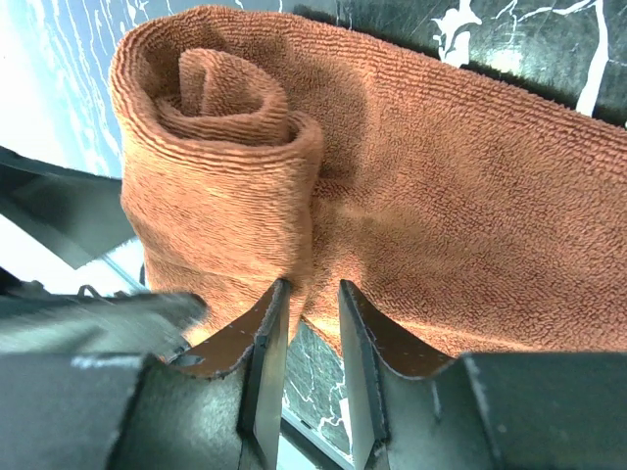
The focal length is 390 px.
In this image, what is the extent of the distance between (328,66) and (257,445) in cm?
11.0

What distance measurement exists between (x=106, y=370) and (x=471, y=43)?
112 mm

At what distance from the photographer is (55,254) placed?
0.203m

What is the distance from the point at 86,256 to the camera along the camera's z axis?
0.210m

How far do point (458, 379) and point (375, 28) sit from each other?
0.117m

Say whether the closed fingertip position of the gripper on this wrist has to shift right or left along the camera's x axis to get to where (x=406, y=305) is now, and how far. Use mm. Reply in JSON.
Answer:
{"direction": "right", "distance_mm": 33}

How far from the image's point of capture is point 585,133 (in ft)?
0.292

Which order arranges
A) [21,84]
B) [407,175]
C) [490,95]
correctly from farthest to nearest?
[21,84]
[407,175]
[490,95]

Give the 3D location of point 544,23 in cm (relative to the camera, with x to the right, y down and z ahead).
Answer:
(5.4, -5.1, 9.0)

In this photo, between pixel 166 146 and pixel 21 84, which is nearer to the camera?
pixel 166 146

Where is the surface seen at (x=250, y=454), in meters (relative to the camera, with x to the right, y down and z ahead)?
(-0.012, 0.040, 0.071)

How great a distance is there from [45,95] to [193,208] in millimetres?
439

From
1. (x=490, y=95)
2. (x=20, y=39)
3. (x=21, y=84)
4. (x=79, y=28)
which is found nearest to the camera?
(x=490, y=95)

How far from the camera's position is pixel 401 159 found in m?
0.118

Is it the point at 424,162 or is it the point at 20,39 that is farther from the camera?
the point at 20,39

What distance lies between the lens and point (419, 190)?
11.7 centimetres

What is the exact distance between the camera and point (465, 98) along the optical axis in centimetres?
10.1

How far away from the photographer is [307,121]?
11.8 centimetres

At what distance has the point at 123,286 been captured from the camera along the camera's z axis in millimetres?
518

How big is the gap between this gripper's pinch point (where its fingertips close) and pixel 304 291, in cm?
0.5

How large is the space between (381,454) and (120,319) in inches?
3.98

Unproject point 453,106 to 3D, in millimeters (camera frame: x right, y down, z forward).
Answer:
(37, -36, 103)

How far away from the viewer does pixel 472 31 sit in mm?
101

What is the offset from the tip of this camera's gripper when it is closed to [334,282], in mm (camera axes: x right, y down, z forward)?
(9, -2, 5)

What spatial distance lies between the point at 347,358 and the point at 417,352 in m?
0.039

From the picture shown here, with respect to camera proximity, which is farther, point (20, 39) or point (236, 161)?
point (20, 39)

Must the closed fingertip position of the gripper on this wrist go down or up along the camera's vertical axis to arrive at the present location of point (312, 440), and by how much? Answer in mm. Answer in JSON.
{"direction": "down", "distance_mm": 130}
